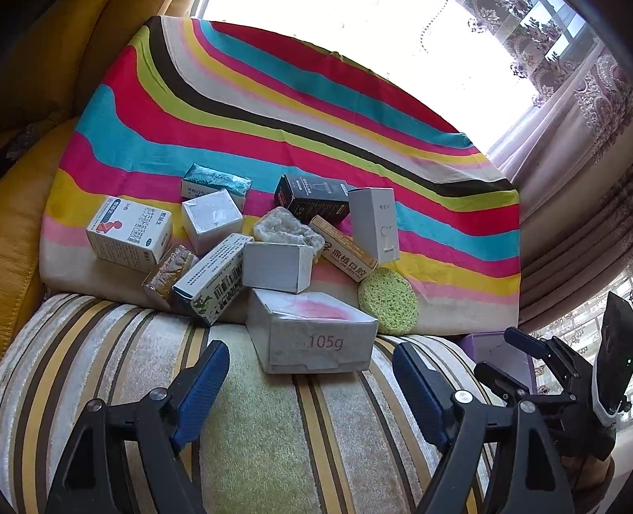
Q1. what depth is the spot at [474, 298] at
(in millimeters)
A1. 376 millimeters.

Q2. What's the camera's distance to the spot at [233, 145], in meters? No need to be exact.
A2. Maybe 0.31 meters.

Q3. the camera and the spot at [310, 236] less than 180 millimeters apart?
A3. no

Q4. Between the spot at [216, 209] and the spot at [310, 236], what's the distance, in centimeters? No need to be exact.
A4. Straight line: 9 centimeters.

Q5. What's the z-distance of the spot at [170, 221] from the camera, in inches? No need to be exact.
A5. Roughly 7 inches from the viewpoint.

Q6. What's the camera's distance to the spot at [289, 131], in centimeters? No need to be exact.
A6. Its depth is about 40 centimeters.

